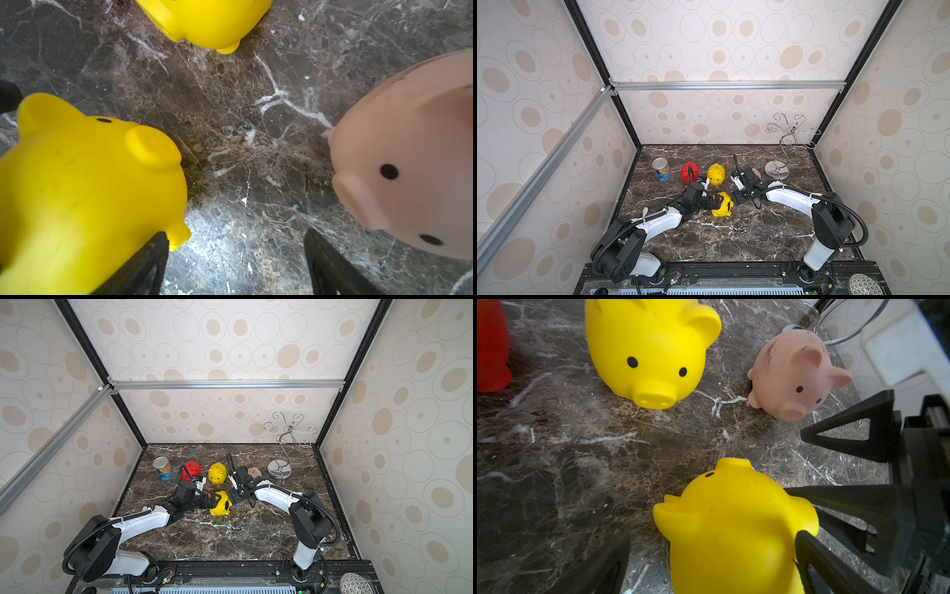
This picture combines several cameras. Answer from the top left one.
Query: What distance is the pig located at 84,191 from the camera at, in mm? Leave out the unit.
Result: 72
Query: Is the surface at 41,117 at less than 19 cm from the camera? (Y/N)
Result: Y
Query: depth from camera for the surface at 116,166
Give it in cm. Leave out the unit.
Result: 8.3
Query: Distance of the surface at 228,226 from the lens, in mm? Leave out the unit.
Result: 161
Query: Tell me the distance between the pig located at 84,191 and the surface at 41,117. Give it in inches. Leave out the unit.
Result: 1.5
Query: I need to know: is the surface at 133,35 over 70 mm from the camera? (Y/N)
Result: Y
